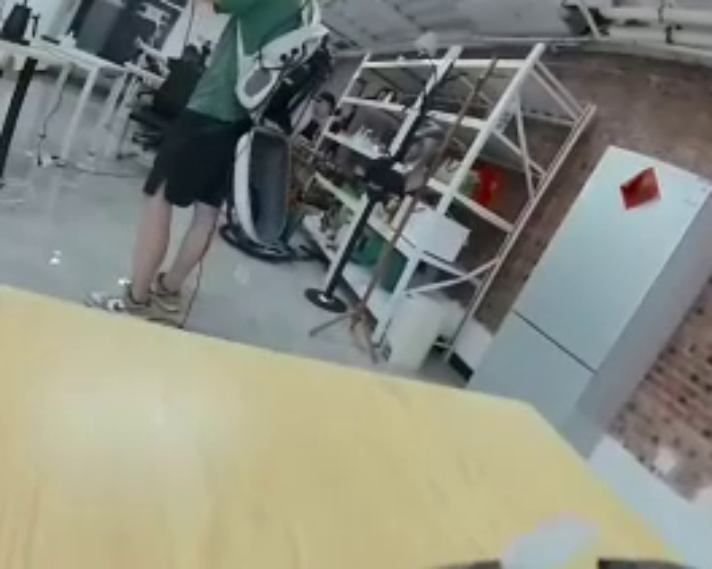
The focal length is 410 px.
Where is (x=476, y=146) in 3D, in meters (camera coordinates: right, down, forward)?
(0.612, -0.781, 2.205)

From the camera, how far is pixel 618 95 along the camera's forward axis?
7.217 feet

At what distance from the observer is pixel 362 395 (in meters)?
0.388

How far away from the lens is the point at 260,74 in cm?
153.1

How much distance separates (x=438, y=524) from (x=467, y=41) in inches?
182.62

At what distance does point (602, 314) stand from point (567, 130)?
1.735 meters

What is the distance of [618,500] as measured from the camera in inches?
14.06

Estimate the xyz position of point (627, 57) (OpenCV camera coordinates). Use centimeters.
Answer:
(164.3, -165.9, 223.9)

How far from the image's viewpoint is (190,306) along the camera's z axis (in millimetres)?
2049

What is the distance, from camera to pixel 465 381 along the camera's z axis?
2492 millimetres

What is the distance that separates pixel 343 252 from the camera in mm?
2771

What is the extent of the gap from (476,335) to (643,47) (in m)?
2.238

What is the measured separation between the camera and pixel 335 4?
567.6 centimetres

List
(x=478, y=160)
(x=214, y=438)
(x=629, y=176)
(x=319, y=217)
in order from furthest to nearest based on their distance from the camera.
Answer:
(x=319, y=217) → (x=478, y=160) → (x=629, y=176) → (x=214, y=438)

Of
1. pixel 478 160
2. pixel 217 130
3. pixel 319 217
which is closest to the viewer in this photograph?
pixel 217 130

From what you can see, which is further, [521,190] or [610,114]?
[521,190]

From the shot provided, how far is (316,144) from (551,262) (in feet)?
12.873

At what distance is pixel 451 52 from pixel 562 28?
84.6 cm

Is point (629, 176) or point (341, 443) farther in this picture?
point (629, 176)

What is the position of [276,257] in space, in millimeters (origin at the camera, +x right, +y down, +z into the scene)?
(-579, -198, 3212)

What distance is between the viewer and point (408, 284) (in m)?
2.605

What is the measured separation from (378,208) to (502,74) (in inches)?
48.87

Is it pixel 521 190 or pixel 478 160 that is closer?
pixel 521 190
